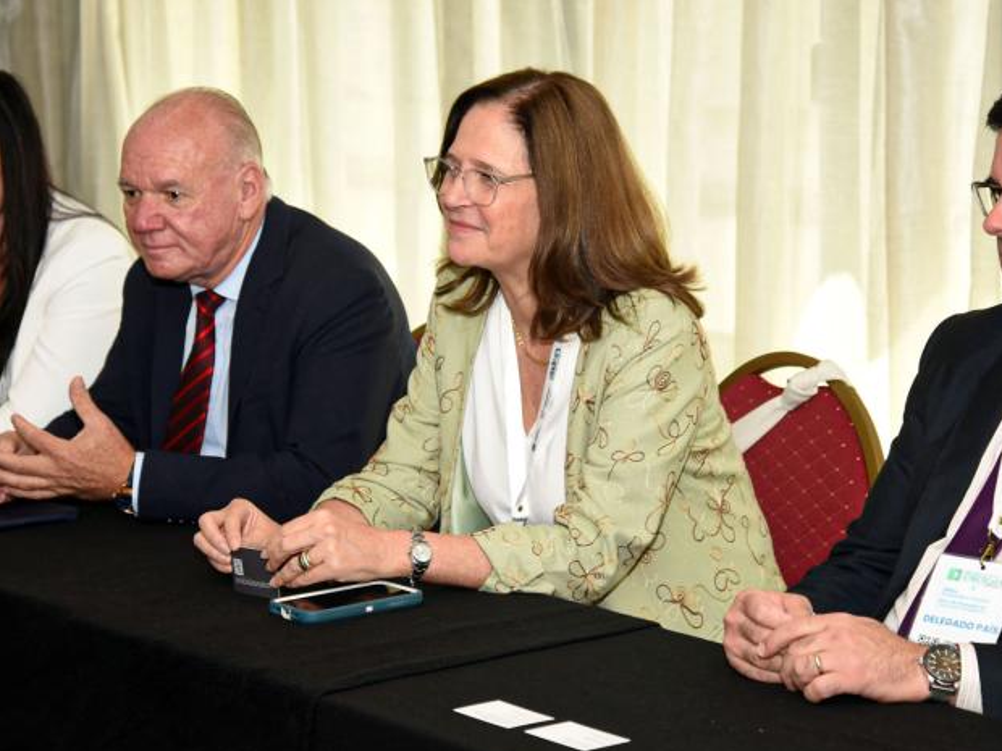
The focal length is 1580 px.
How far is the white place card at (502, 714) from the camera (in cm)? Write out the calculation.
Edge pixels: (453, 709), (552, 718)
Physical span across the line of sight ≈ 9.5 cm
Apparent span = √((552 - 453)² + (718 - 709)²) = 99 px
Depth = focal length · physical span / apparent span = 1580 · 9.5 / 99 = 151.6 cm
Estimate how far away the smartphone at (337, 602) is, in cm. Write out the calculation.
Edge pixels: (273, 614), (421, 590)
Physical span across the line of sight ≈ 18.2 cm
Apparent span = √((421 - 273)² + (614 - 590)²) = 150 px
Depth = focal length · physical span / apparent span = 1580 · 18.2 / 150 = 191.7 cm
